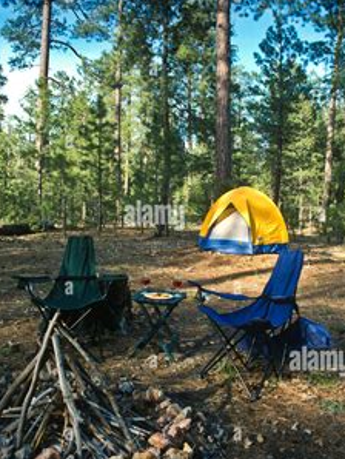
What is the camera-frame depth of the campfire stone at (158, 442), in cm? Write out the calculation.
Edges: (147, 441), (169, 441)
Real size across the line of sight ≈ 14.1 cm
Size in the image = 169 - 147 = 22 px
Focal length ≈ 430 px
Depth = focal length * real size / size in the image = 430 * 14.1 / 22 = 275.6 cm
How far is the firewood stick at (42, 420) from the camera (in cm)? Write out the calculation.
Edges: (52, 396), (33, 450)
Real size across the line of sight ≈ 36.4 cm
Size in the image = sqrt((52 - 33)^2 + (450 - 396)^2) = 57 px
Depth = focal length * real size / size in the image = 430 * 36.4 / 57 = 274.6 cm
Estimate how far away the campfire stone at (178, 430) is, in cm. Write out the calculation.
Edges: (168, 438), (190, 418)
Real size across the line of sight ≈ 20.1 cm
Size in the image = sqrt((190 - 168)^2 + (438 - 418)^2) = 30 px
Depth = focal length * real size / size in the image = 430 * 20.1 / 30 = 288.1 cm
